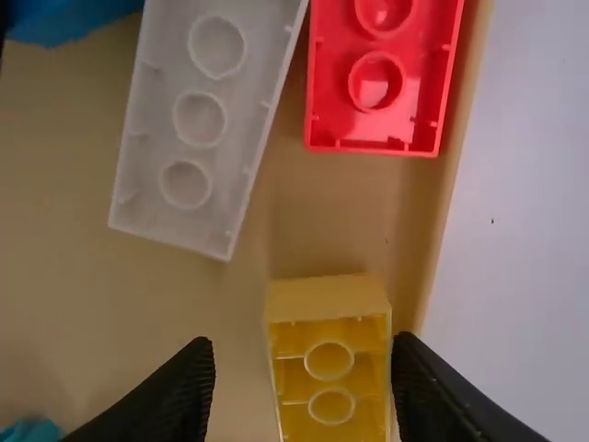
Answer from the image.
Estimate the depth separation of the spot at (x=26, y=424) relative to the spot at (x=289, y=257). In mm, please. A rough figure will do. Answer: 23 mm
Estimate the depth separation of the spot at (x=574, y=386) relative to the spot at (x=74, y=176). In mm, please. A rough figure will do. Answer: 30 mm
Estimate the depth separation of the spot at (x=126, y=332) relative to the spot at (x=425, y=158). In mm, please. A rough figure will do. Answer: 22 mm
